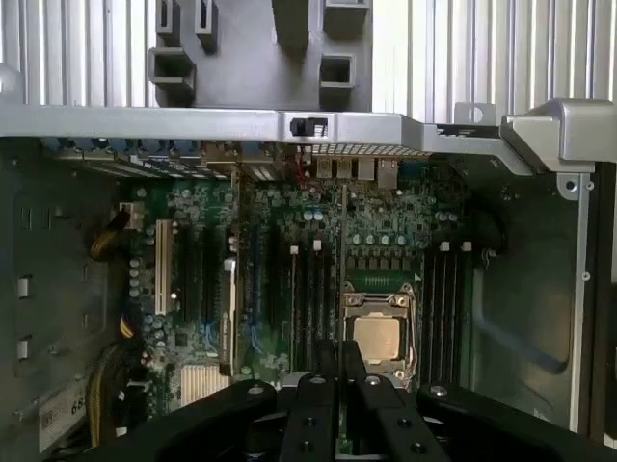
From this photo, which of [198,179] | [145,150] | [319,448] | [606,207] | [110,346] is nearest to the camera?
[319,448]

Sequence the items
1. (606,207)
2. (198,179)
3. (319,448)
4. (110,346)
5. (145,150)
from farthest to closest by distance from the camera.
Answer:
(198,179) > (110,346) > (145,150) > (606,207) > (319,448)

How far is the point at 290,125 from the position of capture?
0.663 ft

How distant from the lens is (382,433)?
0.266 feet

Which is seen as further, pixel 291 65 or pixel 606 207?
pixel 291 65

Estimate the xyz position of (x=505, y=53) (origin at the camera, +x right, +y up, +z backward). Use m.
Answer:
(0.196, 0.181, -0.372)

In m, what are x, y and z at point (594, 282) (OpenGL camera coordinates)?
(0.158, -0.026, -0.207)

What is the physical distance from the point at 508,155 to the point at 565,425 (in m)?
0.160

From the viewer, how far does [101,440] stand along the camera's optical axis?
0.281 meters

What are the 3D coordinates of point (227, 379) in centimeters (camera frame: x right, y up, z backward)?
(-7.5, -13.4, -35.0)

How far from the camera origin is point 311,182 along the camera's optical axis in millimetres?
351

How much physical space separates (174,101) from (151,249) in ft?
0.474

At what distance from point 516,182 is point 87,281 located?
1.104 feet

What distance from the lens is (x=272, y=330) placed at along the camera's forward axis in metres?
0.357

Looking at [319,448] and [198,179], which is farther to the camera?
[198,179]

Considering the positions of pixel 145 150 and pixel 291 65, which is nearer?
pixel 145 150

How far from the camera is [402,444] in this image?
0.075 meters

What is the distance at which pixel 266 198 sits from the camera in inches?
13.91

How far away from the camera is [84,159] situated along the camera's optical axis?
24.5 cm

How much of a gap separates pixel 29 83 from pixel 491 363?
49.8 centimetres

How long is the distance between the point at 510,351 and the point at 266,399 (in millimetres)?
262

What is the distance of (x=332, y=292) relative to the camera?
13.95 inches

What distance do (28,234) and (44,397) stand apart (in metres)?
0.112
